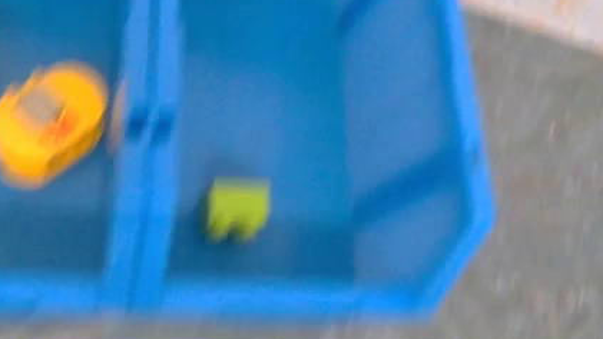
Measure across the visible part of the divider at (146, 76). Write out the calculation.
Actual span ≈ 2.3 cm
Endpoints: (121, 74), (179, 79)
Span in the image = √((179 - 121)² + (79 - 74)²) = 58 px
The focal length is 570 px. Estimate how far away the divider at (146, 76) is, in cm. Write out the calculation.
Depth = focal length × actual span / span in the image = 570 × 2.3 / 58 = 22.6 cm
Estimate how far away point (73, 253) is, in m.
0.304
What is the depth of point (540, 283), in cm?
37.9
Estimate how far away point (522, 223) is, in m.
0.390
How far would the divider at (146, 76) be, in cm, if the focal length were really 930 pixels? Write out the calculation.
Depth = focal length × actual span / span in the image = 930 × 2.3 / 58 = 36.9 cm
